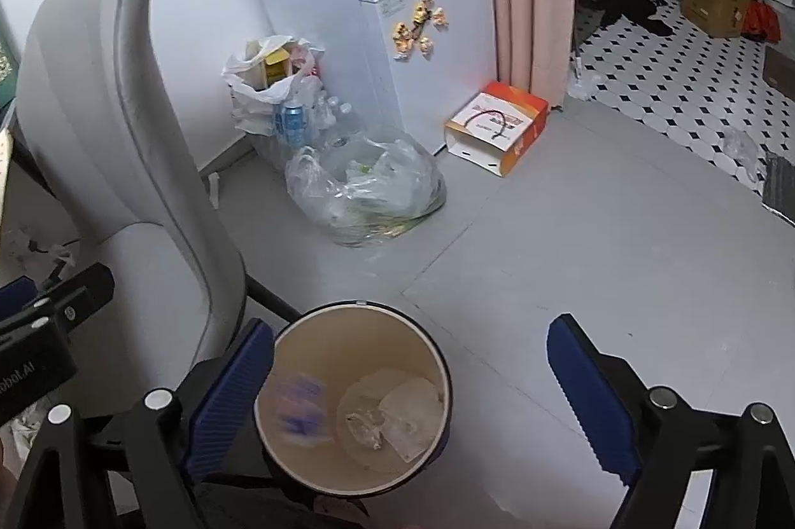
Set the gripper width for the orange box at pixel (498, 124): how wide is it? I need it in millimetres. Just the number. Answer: 232
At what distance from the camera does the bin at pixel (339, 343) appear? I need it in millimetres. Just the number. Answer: 535
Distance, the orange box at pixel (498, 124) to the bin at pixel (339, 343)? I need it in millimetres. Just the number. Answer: 785
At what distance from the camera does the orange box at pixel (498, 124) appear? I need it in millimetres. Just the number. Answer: 1080
